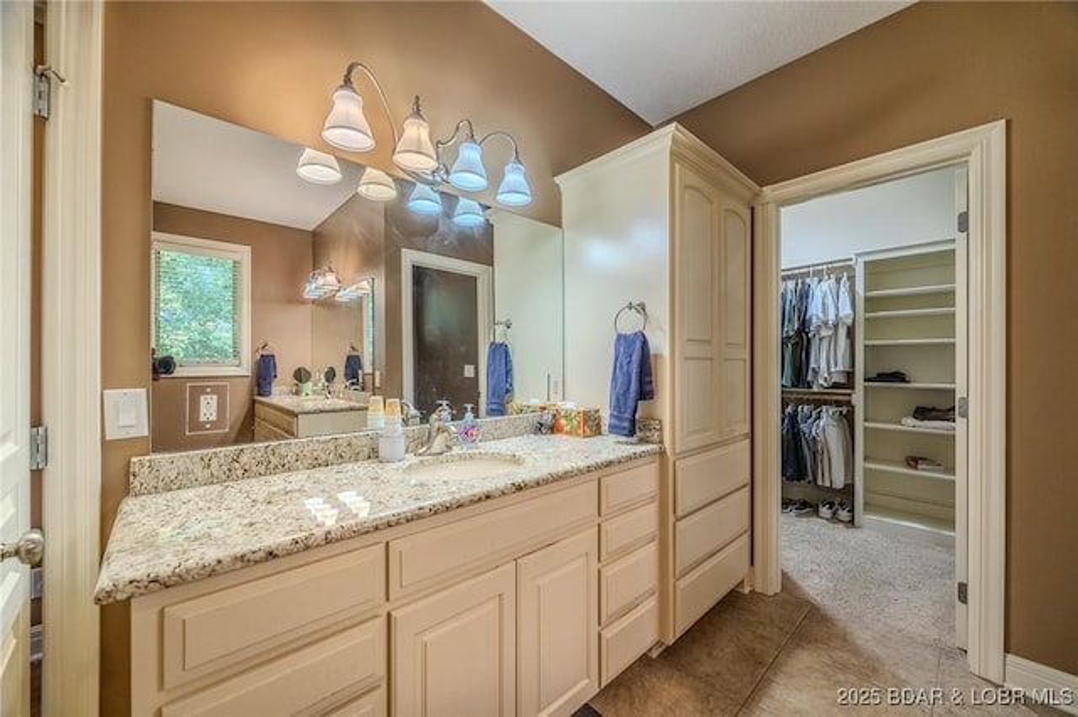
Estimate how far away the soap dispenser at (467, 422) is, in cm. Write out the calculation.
Endpoints: (465, 404), (470, 444)
Physical size: about 16.8 cm
Apparent size = sqrt((470 - 465)^2 + (444 - 404)^2) = 40 px
Focal length: about 440 px
Distance = focal length * physical size / apparent size = 440 * 16.8 / 40 = 184.8 cm
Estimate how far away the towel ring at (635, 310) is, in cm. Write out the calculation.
Endpoints: (612, 320), (647, 320)
Physical size: about 15.6 cm
Apparent size = 647 - 612 = 35 px
Distance = focal length * physical size / apparent size = 440 * 15.6 / 35 = 196.1 cm
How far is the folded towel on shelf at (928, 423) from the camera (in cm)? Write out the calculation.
Endpoints: (900, 421), (954, 427)
Physical size: about 38.6 cm
Apparent size = sqrt((954 - 900)^2 + (427 - 421)^2) = 54 px
Distance = focal length * physical size / apparent size = 440 * 38.6 / 54 = 314.5 cm
